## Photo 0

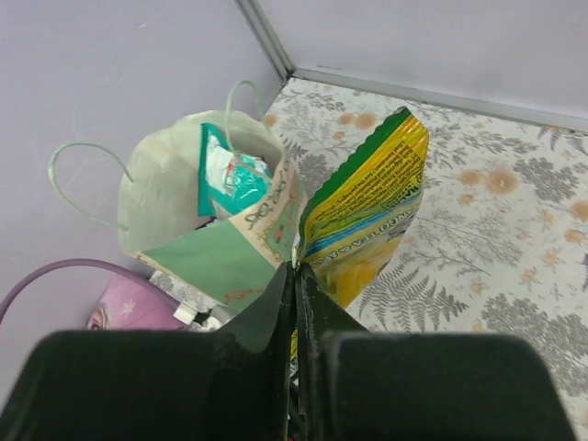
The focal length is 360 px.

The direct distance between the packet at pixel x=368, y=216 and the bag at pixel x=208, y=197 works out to 38 centimetres.
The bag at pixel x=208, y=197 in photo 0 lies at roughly 48 centimetres from the camera.
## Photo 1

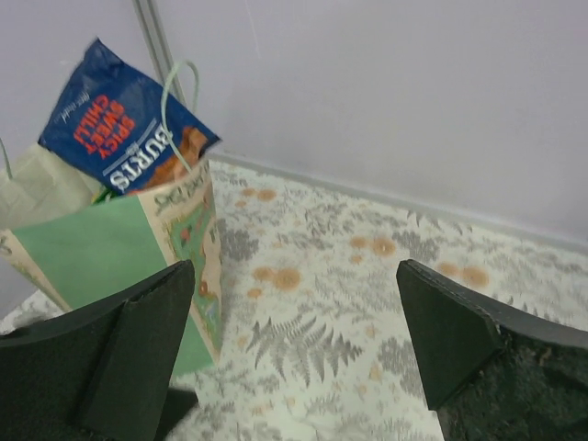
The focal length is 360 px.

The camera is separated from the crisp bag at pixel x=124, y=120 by 37 centimetres.
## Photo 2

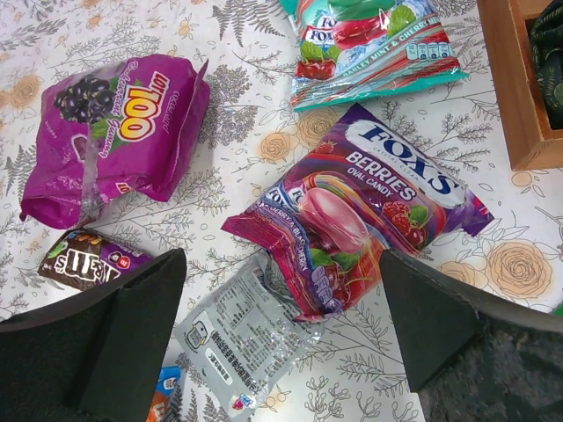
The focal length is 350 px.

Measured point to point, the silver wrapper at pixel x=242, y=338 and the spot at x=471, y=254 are 18 centimetres apart.
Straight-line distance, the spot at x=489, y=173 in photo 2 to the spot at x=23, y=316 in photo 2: 28 centimetres.
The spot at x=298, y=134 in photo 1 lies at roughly 72 centimetres from the camera.
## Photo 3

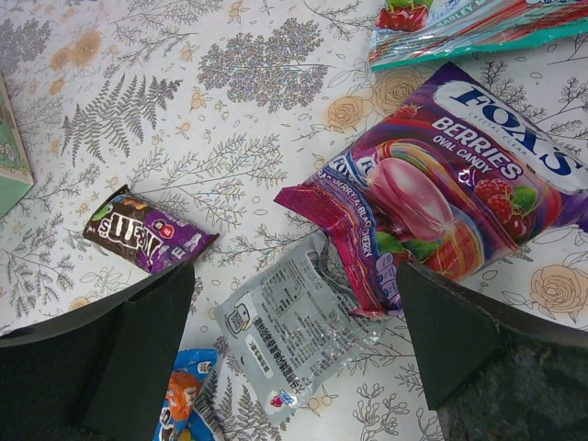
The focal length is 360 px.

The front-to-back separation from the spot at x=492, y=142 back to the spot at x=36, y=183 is 20 centimetres.
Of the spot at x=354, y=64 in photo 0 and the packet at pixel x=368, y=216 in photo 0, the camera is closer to the packet at pixel x=368, y=216 in photo 0.
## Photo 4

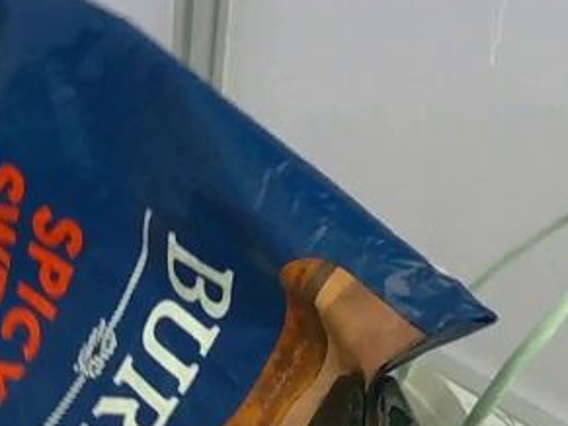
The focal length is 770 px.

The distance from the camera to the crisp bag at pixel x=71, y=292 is 17 centimetres.
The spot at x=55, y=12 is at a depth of 17 centimetres.
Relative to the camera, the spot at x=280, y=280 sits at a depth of 14 centimetres.
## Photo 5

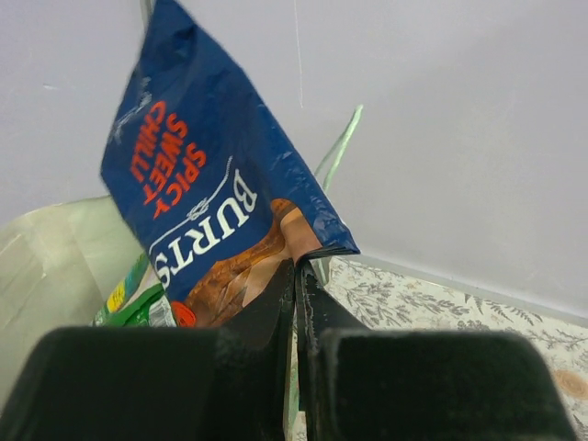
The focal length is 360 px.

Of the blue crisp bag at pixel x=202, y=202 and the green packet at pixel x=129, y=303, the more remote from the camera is the green packet.
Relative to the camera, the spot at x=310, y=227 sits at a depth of 13 centimetres.
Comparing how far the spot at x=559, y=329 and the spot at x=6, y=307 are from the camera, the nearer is the spot at x=6, y=307.
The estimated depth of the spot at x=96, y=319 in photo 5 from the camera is 27 centimetres.
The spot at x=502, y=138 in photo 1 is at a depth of 54 centimetres.
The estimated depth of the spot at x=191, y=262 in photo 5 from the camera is 17 centimetres.
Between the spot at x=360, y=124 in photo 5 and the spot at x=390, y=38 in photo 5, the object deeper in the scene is the spot at x=360, y=124 in photo 5.
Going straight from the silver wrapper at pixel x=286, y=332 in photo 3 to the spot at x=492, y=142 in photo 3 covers 16 centimetres.
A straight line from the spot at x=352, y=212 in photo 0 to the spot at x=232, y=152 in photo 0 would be 31 centimetres long.
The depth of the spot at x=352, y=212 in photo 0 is 13 centimetres.
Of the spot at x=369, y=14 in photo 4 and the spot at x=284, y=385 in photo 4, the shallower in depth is the spot at x=284, y=385 in photo 4.
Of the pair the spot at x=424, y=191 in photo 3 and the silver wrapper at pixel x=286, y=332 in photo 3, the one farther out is the silver wrapper at pixel x=286, y=332 in photo 3.
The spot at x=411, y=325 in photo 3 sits 13 centimetres from the camera.
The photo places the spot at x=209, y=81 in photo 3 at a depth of 33 centimetres.
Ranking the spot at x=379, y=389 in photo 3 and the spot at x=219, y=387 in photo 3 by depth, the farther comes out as the spot at x=219, y=387 in photo 3.
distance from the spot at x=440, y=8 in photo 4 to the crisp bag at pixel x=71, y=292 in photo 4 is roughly 40 centimetres
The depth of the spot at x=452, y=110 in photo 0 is 61 centimetres.
